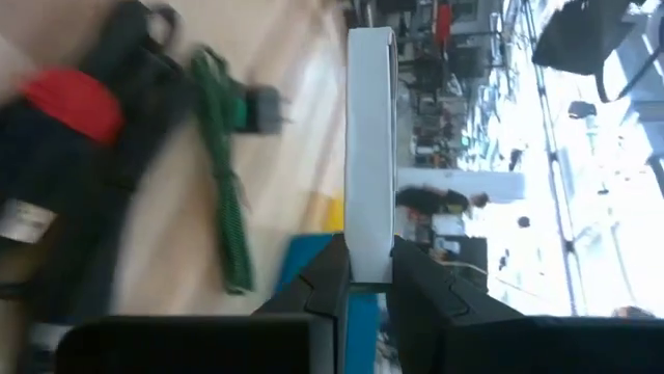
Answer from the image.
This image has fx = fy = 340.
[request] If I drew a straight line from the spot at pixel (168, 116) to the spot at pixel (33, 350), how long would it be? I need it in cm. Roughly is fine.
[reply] 11 cm.
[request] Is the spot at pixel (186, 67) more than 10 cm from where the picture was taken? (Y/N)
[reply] Y.
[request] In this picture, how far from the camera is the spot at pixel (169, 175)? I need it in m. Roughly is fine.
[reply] 0.19 m.
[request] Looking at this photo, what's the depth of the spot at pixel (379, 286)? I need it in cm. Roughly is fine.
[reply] 9 cm.
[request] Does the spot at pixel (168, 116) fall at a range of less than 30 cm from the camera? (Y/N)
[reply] Y.
